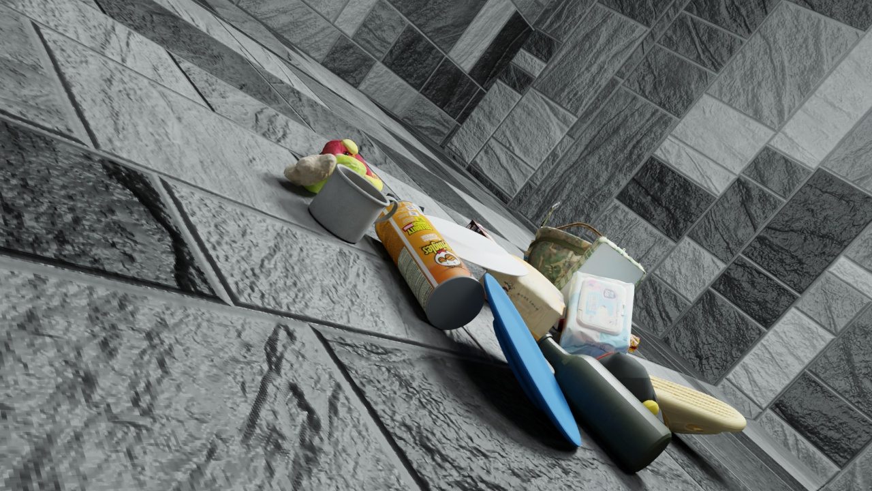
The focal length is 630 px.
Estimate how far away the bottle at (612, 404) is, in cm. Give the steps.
Edge pixels: (538, 340), (656, 458)
Real size across the line of sight ~ 22.2 cm
Apparent size = sqrt((656 - 538)**2 + (458 - 340)**2) = 167 px
Distance = focal length * real size / apparent size = 630 * 22.2 / 167 = 83.7 cm
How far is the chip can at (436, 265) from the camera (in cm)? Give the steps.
Edge pixels: (387, 218), (470, 322)
Real size across the line of sight ~ 17.4 cm
Apparent size = sqrt((470 - 387)**2 + (322 - 218)**2) = 133 px
Distance = focal length * real size / apparent size = 630 * 17.4 / 133 = 82.4 cm
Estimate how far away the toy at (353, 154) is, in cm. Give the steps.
Edge pixels: (324, 146), (383, 184)
Real size across the line of sight ~ 12.1 cm
Apparent size = sqrt((383 - 324)**2 + (184 - 146)**2) = 70 px
Distance = focal length * real size / apparent size = 630 * 12.1 / 70 = 108.9 cm
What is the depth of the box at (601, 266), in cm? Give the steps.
Edge pixels: (613, 242), (563, 295)
Real size across the line of sight ~ 14.4 cm
Apparent size = sqrt((613 - 563)**2 + (295 - 242)**2) = 73 px
Distance = focal length * real size / apparent size = 630 * 14.4 / 73 = 124.3 cm
